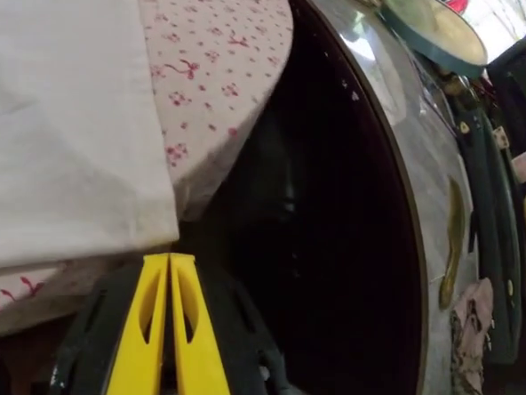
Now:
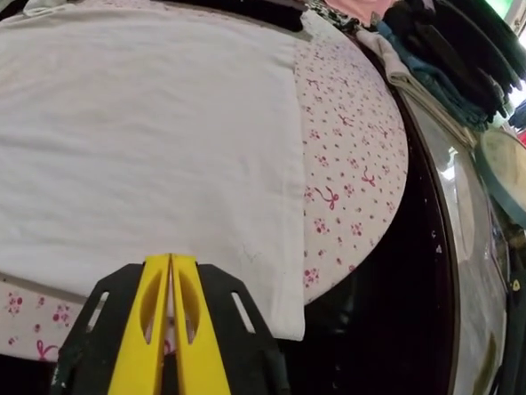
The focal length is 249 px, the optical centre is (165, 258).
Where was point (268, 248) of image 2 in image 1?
[115, 140]
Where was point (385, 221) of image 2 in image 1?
[269, 75]
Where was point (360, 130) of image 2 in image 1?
[221, 2]
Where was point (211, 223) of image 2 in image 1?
[46, 140]
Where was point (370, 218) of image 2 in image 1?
[246, 76]
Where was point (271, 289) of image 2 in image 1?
[127, 180]
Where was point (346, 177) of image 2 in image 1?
[206, 45]
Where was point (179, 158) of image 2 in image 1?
[8, 96]
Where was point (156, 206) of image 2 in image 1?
out of view
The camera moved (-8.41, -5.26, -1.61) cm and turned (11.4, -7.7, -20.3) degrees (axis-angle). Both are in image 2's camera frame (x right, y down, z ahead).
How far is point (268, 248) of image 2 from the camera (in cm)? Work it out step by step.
In image 1: (115, 140)
Lens distortion: too large to triangulate
Depth ≈ 22.6 cm
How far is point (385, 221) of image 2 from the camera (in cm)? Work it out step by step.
In image 1: (269, 75)
Lens distortion: too large to triangulate
Depth ≈ 24.7 cm
